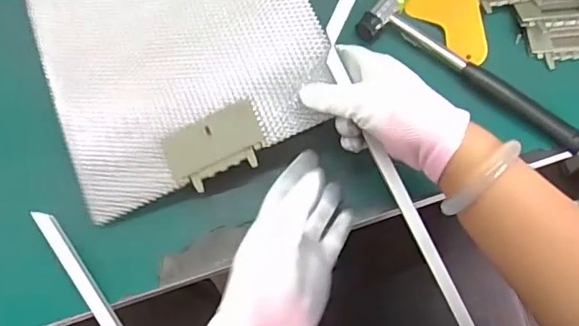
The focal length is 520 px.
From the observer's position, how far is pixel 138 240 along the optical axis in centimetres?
46.2

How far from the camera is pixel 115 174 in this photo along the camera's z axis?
469 mm

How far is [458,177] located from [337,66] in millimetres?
141

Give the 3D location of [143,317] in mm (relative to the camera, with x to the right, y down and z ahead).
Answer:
(-129, 137, 457)

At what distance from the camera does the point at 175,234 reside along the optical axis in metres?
0.46

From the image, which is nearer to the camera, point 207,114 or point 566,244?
point 566,244

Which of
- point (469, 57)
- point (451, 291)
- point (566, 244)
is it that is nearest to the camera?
point (566, 244)

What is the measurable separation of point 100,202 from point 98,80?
114 millimetres

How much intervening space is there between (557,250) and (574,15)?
0.27m

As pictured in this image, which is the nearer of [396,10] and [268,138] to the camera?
[268,138]

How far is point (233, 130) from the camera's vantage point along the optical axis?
0.45 meters

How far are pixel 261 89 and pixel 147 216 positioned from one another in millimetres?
151

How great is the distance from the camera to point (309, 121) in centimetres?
44.7

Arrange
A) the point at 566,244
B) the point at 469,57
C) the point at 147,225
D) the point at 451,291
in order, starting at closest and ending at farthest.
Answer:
the point at 566,244 < the point at 451,291 < the point at 147,225 < the point at 469,57

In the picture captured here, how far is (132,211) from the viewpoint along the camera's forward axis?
46.3 cm

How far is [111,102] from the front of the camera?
0.48 m

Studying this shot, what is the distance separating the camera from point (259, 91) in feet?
1.51

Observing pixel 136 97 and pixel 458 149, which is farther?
pixel 136 97

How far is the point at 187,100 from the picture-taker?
47.3 centimetres

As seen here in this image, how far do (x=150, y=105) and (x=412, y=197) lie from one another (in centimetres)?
24.8

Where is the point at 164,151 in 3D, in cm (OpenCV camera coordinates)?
(-10.9, -0.9, 46.6)

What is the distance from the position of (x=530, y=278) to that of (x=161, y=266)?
30.5 cm

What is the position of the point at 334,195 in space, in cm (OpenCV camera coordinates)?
(3.9, 2.9, 45.0)
